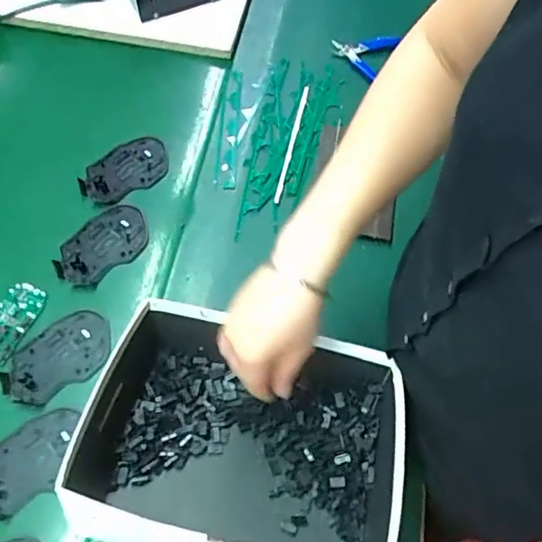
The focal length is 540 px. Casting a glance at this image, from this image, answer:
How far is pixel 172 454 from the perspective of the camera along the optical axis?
0.485 m

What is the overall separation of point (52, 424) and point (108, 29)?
1.824 ft

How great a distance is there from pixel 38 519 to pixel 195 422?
0.545 ft

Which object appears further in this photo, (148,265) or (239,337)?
(148,265)

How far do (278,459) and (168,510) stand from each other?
0.106 meters

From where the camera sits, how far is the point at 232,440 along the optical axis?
19.86 inches

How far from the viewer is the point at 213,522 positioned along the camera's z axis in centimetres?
46.0

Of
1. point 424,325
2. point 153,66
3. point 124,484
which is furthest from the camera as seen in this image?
point 153,66

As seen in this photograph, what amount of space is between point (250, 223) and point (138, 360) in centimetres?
20.6

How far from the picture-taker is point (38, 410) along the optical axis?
538 millimetres

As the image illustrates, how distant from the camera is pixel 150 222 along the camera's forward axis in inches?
25.52

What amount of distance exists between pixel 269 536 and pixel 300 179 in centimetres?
39.6

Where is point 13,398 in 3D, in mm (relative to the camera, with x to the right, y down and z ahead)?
(-255, 127, 540)

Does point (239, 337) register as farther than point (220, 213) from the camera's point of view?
No

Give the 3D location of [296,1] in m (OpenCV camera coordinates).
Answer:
(0.044, -0.463, 0.932)

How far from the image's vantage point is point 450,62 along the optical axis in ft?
1.298

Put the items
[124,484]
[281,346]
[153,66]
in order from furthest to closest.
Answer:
[153,66] > [124,484] > [281,346]

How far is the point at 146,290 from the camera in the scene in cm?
60.9

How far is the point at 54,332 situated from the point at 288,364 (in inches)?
10.92

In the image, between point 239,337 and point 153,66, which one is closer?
point 239,337

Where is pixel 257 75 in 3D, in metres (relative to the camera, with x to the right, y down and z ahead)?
(-0.019, -0.272, 0.756)

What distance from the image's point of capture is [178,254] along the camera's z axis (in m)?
0.605

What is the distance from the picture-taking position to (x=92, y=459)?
0.457 meters
